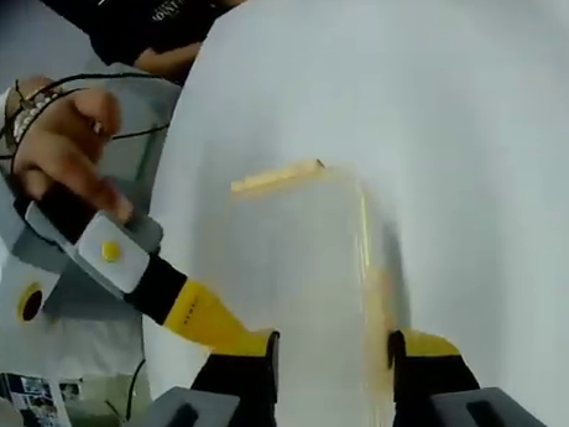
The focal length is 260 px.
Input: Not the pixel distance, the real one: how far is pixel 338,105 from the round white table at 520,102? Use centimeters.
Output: 17.8 cm
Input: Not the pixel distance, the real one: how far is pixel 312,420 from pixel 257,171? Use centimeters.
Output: 24.2 cm
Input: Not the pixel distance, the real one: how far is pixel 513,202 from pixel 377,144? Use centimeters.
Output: 12.2 cm
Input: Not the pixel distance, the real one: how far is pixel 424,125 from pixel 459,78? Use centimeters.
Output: 6.8 cm
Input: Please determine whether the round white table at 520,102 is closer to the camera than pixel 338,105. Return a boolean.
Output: true
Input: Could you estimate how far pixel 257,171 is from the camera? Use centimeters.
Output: 27.1 cm
